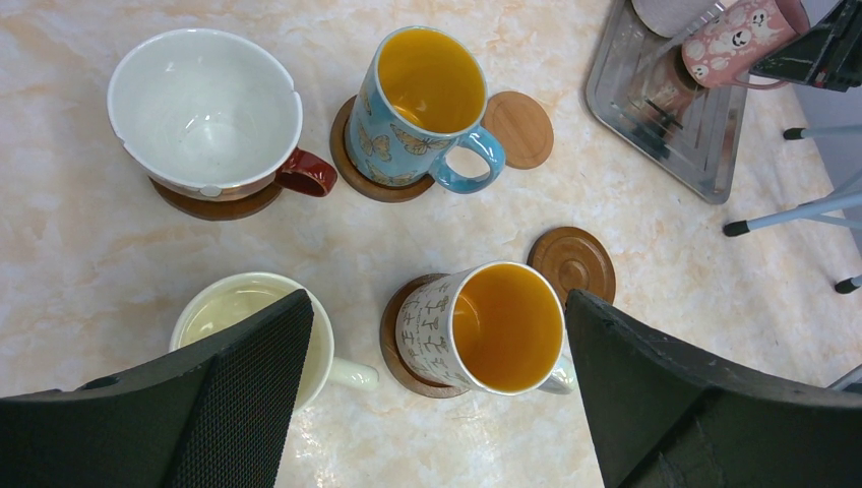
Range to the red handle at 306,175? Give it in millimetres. ~304 millimetres
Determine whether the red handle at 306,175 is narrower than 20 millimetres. no
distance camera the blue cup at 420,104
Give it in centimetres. ~36.7 centimetres
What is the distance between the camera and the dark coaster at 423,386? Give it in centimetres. ~37.6 centimetres
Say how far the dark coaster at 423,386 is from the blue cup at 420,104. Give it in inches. ~9.4 inches
